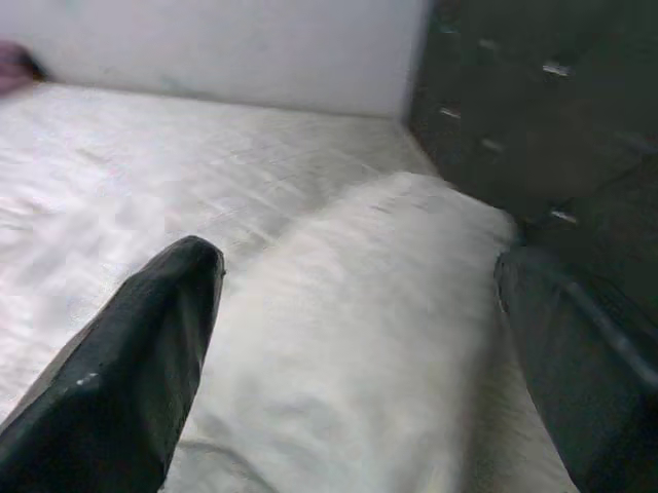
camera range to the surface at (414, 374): 0.403 metres
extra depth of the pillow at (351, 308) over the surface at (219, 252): 0.346 metres
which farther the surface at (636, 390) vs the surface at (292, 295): the surface at (292, 295)
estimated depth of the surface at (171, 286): 0.074 metres
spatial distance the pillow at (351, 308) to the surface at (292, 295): 0.070 metres
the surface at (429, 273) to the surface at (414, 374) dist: 0.149 metres
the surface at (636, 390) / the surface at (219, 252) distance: 0.085 metres
